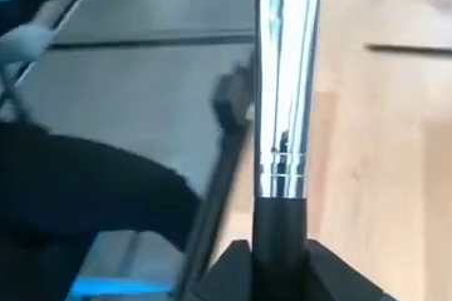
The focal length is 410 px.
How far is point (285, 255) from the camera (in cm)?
9.1
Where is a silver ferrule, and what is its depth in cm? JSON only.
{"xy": [288, 6], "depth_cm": 8.5}
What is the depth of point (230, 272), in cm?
8.4
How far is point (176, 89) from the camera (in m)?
2.021
